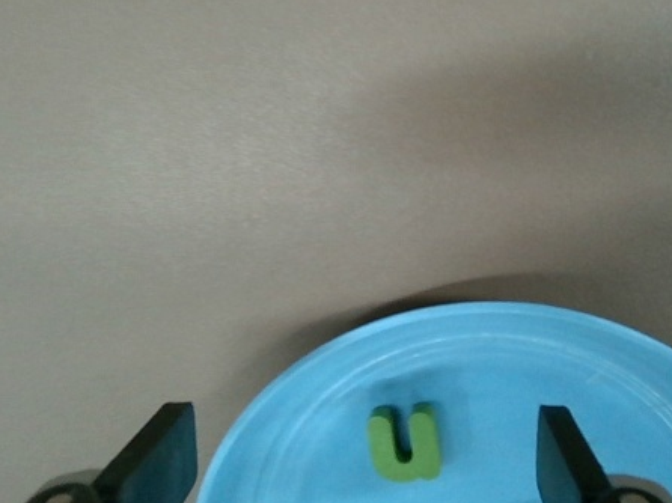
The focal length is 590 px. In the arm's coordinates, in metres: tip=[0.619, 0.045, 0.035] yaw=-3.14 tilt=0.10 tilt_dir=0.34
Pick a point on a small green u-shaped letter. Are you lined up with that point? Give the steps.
Small green u-shaped letter: pixel (395, 463)
Where the gripper would land: (381, 390)
Offset right in the image: about 0.005 m
Offset up in the image: about -0.022 m
Image right, in the arm's axes = (cos(yaw), sin(yaw)) = (cos(-3.14), sin(-3.14)) = (-1.000, -0.002)
Image up, in the arm's axes = (-sin(yaw), cos(yaw)) = (0.002, -1.000)
Move = offset right * image right + offset up * image up = 0.005 * (-1.000, -0.002) + (-0.022) * (0.002, -1.000) = (-0.005, 0.022) m
New position = tip + move = (0.619, 0.045) + (-0.005, 0.022) = (0.614, 0.067) m
Length of the move = sqrt((-0.005)^2 + 0.022^2) = 0.023 m
Lined up (within 0.02 m)? 0.023 >= 0.02, so no
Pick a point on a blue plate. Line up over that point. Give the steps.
Blue plate: pixel (296, 500)
Where the gripper would land: (381, 390)
Offset right in the image: about -0.032 m
Offset up in the image: about -0.043 m
Image right, in the arm's axes = (cos(yaw), sin(yaw)) = (cos(-3.14), sin(-3.14)) = (-1.000, -0.002)
Image up, in the arm's axes = (-sin(yaw), cos(yaw)) = (0.002, -1.000)
Move = offset right * image right + offset up * image up = -0.032 * (-1.000, -0.002) + (-0.043) * (0.002, -1.000) = (0.032, 0.043) m
New position = tip + move = (0.619, 0.045) + (0.032, 0.043) = (0.651, 0.088) m
Length of the move = sqrt(0.032^2 + 0.043^2) = 0.054 m
Lined up before the move (within 0.02 m)? 0.054 >= 0.02, so no
